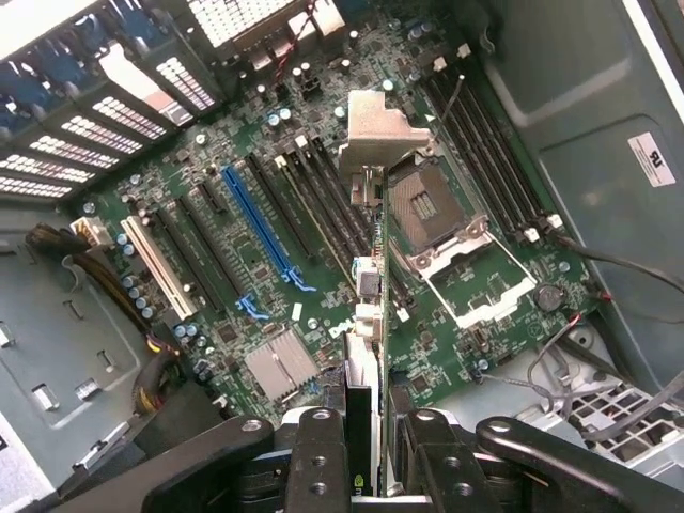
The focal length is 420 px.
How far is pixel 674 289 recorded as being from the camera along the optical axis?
0.837 ft

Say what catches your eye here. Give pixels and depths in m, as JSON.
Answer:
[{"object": "motherboard", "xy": [481, 282], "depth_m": 0.334}]

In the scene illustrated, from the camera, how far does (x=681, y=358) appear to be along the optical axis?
28.9cm

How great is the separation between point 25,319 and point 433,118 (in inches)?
11.70

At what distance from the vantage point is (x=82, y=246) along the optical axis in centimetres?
27.3

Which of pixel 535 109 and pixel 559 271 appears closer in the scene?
pixel 535 109

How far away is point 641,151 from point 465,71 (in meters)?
0.144

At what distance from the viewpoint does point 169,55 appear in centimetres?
21.9

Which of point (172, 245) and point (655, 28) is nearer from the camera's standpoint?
point (655, 28)

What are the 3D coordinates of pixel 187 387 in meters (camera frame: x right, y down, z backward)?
(-0.107, 0.088, -0.293)

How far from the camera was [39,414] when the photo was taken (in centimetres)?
20.3

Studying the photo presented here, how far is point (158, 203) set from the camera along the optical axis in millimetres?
321

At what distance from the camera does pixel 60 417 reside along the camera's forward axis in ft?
0.698

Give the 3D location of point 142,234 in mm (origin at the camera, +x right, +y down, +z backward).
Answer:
(-146, -20, -309)

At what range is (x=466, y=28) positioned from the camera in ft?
1.017

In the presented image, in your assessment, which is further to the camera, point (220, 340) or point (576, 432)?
point (220, 340)

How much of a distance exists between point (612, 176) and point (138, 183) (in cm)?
32.7

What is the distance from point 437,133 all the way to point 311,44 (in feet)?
0.371
